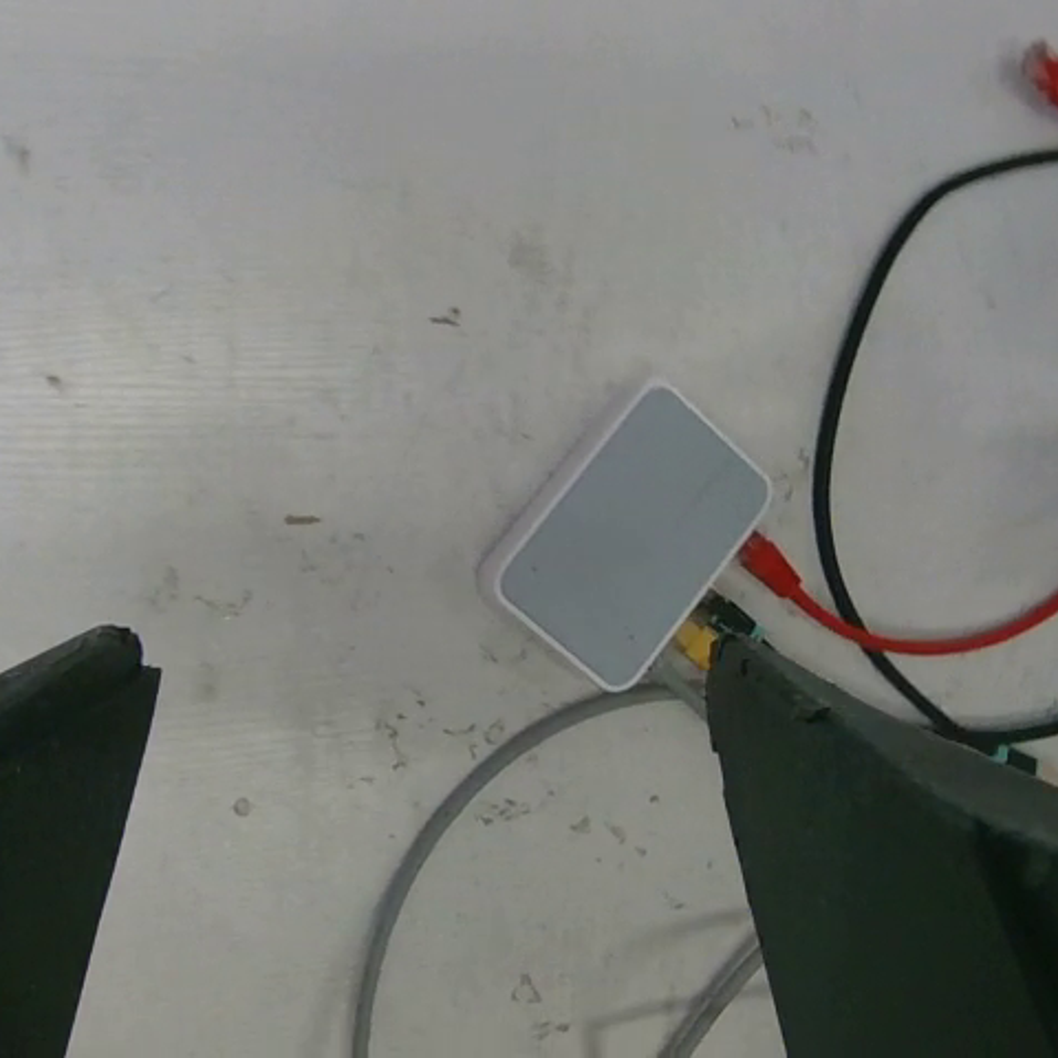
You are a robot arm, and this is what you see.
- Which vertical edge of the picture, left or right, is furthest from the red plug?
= left
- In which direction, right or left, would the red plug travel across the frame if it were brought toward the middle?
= left
